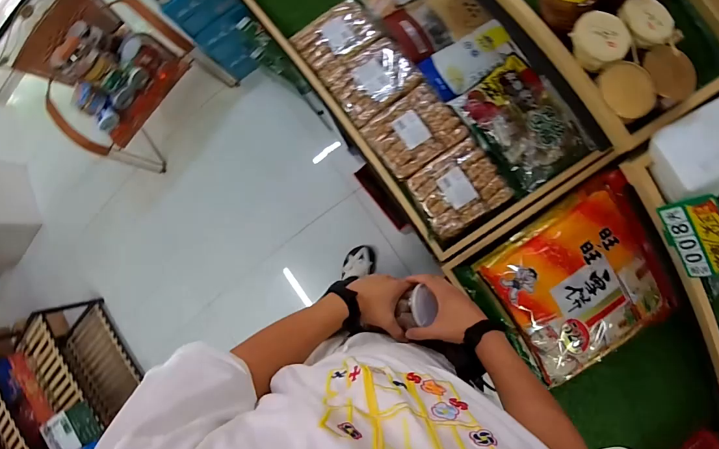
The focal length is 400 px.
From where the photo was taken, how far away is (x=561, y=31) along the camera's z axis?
0.48 m

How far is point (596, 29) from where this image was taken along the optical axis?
383mm

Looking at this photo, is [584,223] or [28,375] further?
[28,375]

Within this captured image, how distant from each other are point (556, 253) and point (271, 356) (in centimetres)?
62.0

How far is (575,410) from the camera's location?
2.782 ft

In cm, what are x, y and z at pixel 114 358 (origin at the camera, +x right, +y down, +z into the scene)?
(-125.3, 60.4, 166.4)

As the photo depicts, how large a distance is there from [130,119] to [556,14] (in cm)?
138.7

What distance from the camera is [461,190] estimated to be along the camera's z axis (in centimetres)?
88.8

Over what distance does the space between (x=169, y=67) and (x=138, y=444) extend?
1387 mm

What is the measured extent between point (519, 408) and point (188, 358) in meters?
0.43

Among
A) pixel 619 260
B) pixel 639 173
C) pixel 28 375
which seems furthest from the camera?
pixel 28 375

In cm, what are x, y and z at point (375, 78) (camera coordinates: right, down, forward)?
(3.3, -36.0, 93.6)

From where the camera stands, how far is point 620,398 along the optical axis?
91.5cm

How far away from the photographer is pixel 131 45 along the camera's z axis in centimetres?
109.3

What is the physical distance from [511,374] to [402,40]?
816 millimetres

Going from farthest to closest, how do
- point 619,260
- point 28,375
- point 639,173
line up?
point 28,375
point 619,260
point 639,173

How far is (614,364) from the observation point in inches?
41.25

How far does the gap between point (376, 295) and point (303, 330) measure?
146mm

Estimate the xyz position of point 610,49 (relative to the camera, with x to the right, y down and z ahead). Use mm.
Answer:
(290, -228, 381)

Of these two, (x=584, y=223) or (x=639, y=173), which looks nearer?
(x=639, y=173)

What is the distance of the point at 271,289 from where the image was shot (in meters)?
1.71

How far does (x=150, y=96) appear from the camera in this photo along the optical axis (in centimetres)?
128.2
